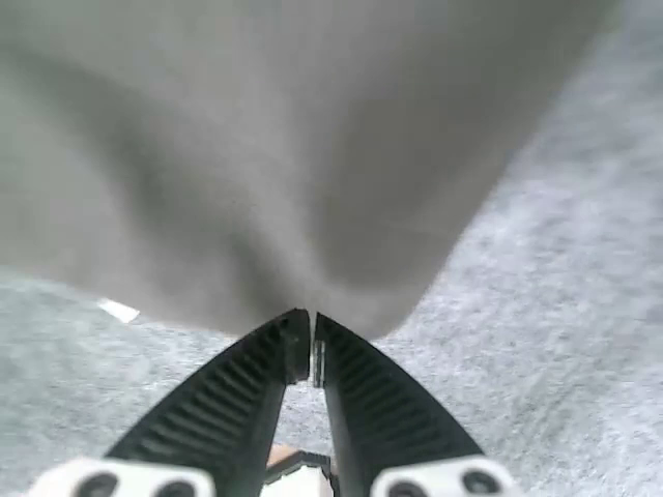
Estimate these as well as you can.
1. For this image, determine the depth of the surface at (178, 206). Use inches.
The depth is 5.3in.
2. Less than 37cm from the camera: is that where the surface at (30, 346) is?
yes
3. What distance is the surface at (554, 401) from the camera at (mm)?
Close to 205mm.
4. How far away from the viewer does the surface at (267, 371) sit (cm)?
The camera is 10.7cm from the surface at (267, 371).
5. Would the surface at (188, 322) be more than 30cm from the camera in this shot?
no
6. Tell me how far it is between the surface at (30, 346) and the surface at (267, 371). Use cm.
About 13.1cm, straight-line.
